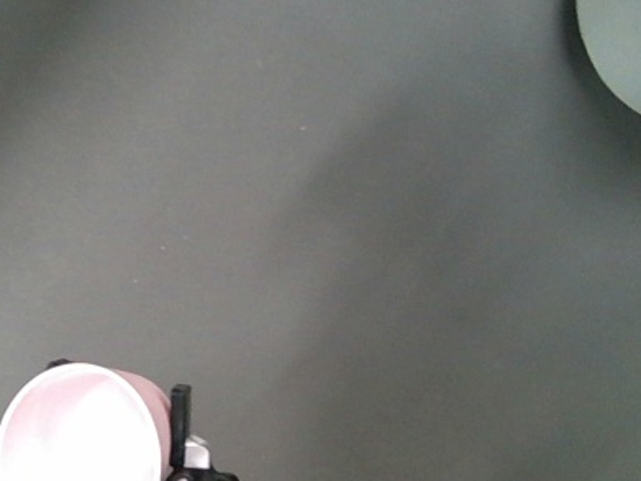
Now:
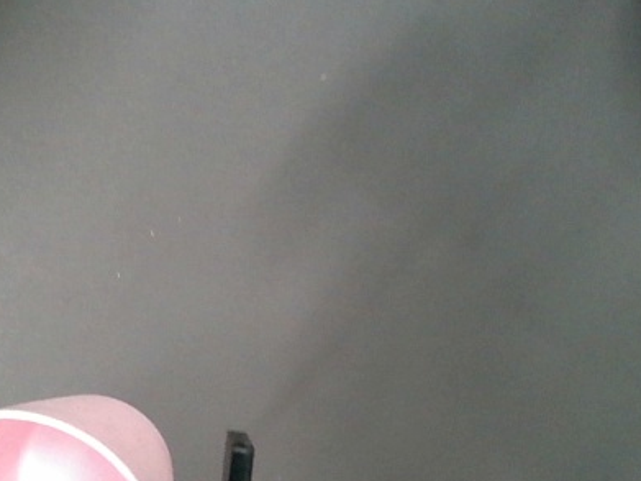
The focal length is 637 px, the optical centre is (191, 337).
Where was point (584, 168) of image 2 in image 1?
[521, 208]
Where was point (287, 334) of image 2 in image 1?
[273, 335]
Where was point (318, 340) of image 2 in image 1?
[298, 342]
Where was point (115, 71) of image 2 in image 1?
[139, 119]
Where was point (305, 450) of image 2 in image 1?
[286, 434]
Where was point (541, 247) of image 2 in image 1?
[486, 272]
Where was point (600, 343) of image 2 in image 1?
[538, 355]
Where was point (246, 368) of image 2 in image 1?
[238, 362]
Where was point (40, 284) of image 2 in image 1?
[72, 286]
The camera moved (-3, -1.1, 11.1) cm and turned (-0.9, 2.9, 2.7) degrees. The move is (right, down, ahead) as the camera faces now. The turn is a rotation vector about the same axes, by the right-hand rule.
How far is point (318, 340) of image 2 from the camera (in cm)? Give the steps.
In image 1: (298, 342)
Lens distortion: small
Without the rotation = (298, 342) rotated by (0.9, -2.9, -2.7) degrees = (265, 328)
Shift in x = 265 - 318 = -53 px
Pixels from centre = 265 - 191 = 74 px
Depth = (focal length * move right - pixels from centre * move ahead) / shift = (637 * (-3) - 74 * 11.1) / (-53) = (-1911 - 821.4) / (-53) = -2732.4 / (-53) = 51.6 cm
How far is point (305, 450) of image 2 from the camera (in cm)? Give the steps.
In image 1: (286, 434)
Lens distortion: small
Without the rotation = (286, 434) rotated by (0.9, -2.9, -2.7) degrees = (257, 419)
Shift in x = 257 - 305 = -48 px
Pixels from centre = 257 - 191 = 66 px
Depth = (focal length * move right - pixels from centre * move ahead) / shift = (637 * (-3) - 66 * 11.1) / (-48) = (-1911 - 732.6) / (-48) = -2643.6 / (-48) = 55.1 cm
